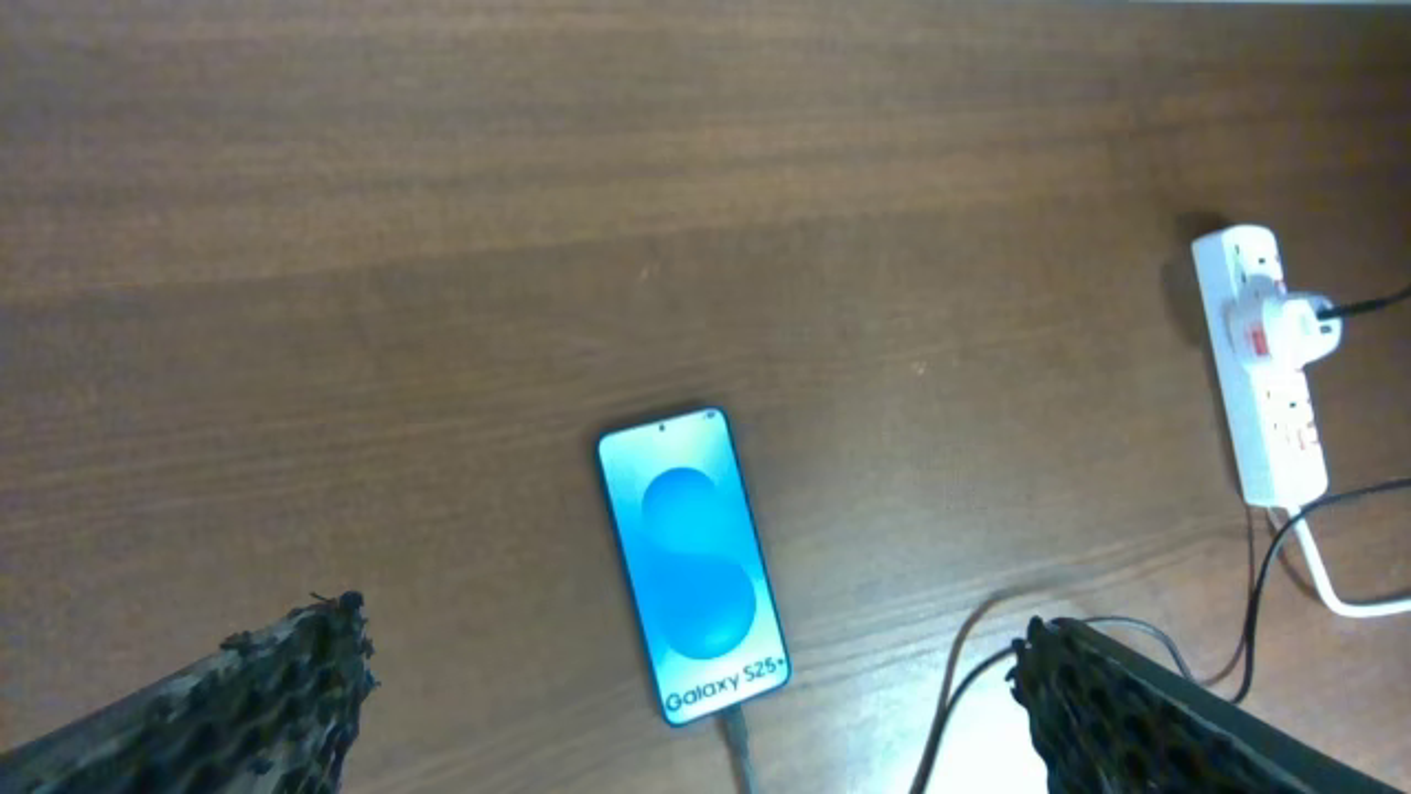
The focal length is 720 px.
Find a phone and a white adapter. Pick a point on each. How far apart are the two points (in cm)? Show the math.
Phone: pixel (688, 541), depth ≈ 38.4 cm
White adapter: pixel (1271, 334), depth ≈ 48.5 cm
Offset in the image plane ≈ 41.4 cm
Depth offset = 48.5 - 38.4 = 10.1 cm
Straight-line distance = √(offset in the image plane² + depth offset²) = √(41.4² + 10.1²) = 42.6 cm
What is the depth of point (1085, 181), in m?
0.517
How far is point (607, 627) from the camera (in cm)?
37.4
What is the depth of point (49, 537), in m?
0.304
